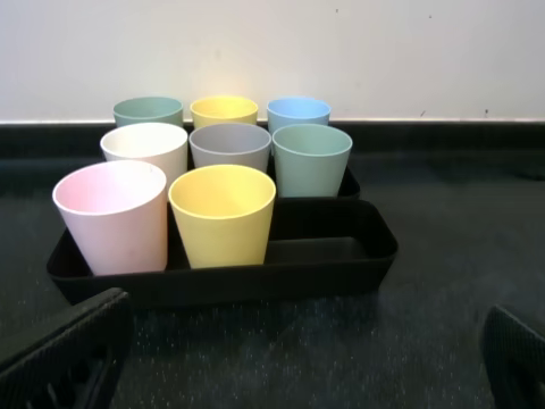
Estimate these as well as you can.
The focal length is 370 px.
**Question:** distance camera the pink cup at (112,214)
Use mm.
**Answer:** 240 millimetres from the camera.

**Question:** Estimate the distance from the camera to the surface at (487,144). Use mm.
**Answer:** It's 523 millimetres away.

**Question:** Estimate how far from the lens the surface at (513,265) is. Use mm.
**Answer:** Its depth is about 331 millimetres.

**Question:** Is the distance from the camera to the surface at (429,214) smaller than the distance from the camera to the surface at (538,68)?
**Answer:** Yes.

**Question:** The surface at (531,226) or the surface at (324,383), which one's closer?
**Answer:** It's the surface at (324,383).

